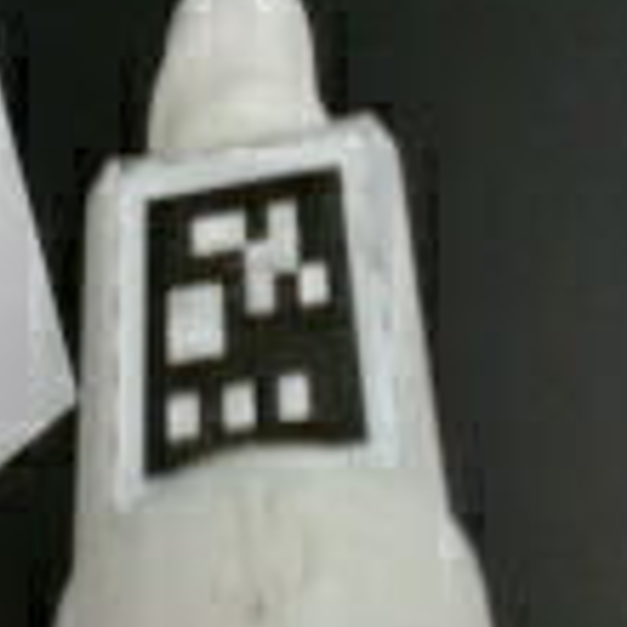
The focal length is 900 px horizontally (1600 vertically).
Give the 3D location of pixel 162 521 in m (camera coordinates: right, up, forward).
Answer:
(-0.012, -0.009, 0.071)

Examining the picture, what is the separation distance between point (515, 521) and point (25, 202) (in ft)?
0.24

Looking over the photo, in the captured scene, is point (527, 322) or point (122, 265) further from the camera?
point (527, 322)

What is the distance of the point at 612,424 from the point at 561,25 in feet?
0.12

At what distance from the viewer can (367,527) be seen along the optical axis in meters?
0.07

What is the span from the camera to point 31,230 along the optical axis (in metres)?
0.13

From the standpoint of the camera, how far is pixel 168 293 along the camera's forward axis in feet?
0.28

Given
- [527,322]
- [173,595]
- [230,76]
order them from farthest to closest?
1. [527,322]
2. [230,76]
3. [173,595]

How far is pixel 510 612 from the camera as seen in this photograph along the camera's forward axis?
112 mm

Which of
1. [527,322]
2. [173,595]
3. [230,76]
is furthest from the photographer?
[527,322]

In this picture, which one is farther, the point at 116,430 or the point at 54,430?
the point at 54,430

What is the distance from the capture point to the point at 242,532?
6.9 cm

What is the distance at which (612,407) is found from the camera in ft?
0.40

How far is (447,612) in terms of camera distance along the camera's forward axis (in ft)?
0.24

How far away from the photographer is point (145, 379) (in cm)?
8.0

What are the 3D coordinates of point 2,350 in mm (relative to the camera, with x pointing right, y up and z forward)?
(-44, -3, 123)

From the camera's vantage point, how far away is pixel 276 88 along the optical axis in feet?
0.34

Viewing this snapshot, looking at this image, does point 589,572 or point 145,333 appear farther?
point 589,572

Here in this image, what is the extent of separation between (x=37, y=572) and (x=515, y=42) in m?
0.08

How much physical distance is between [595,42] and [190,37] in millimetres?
62

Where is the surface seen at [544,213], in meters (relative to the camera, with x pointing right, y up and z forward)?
(0.032, 0.008, 0.129)
